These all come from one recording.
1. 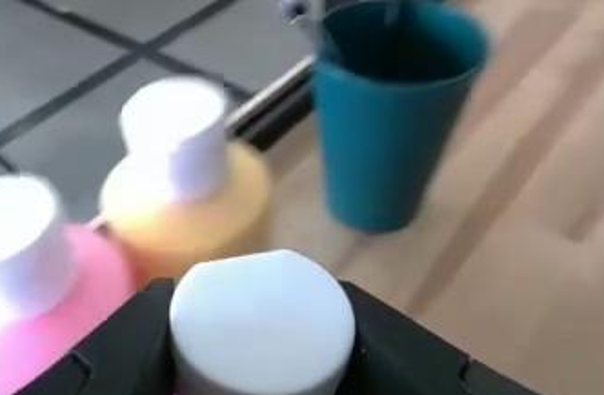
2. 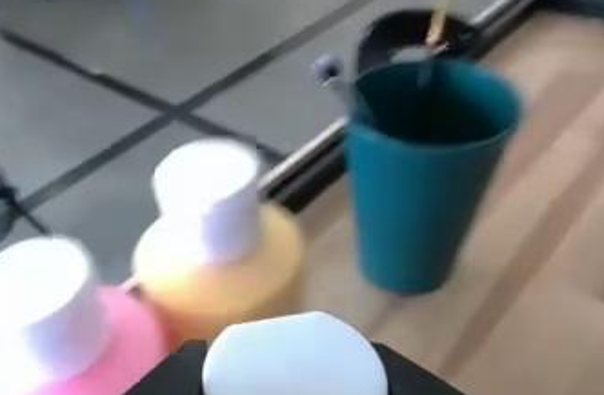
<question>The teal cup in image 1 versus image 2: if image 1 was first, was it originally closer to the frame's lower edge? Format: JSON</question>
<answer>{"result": "no"}</answer>
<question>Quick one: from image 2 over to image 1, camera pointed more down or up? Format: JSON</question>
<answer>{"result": "down"}</answer>
